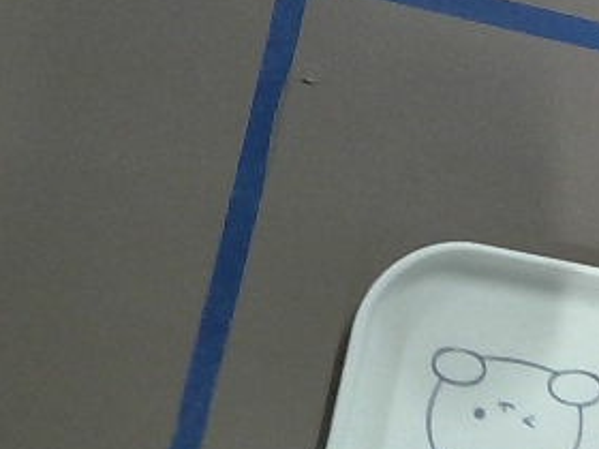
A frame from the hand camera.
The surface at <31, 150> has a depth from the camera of 33.1 cm.
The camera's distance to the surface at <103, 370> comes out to 33.1 cm.
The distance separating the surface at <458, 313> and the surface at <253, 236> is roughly 7.3 cm.
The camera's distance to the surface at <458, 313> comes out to 33.0 cm.
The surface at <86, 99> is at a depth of 33.1 cm.
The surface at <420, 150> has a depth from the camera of 33.3 cm.
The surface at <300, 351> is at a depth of 33.2 cm.
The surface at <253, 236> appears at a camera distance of 33.2 cm.
